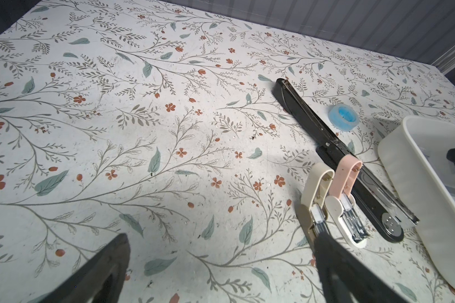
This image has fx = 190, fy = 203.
> What's the distance between the gripper's fingertips and the blue tape roll?
A: 0.383m B: 0.229m
A
